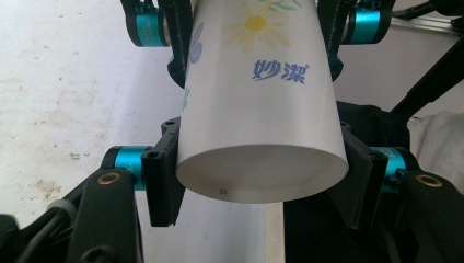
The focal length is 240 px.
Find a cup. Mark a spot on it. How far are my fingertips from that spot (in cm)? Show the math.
Where the fingertips would meet: pixel (253, 144), depth: about 11.2 cm
Cup: pixel (257, 103), depth: about 6.2 cm
Ahead = object depth - fingertip depth = 6.2 - 11.2 = -5.0 cm
Right of the fingertips: about -0.4 cm
Down from the fingertips: about -1.4 cm
Straight-line distance = sqrt(ahead^2 + right^2 + down^2) = sqrt((-5.0)^2 + (-0.4)^2 + (-1.4)^2) = 5.2 cm
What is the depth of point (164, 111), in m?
0.221
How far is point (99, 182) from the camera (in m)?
0.066
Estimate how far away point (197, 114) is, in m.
0.069
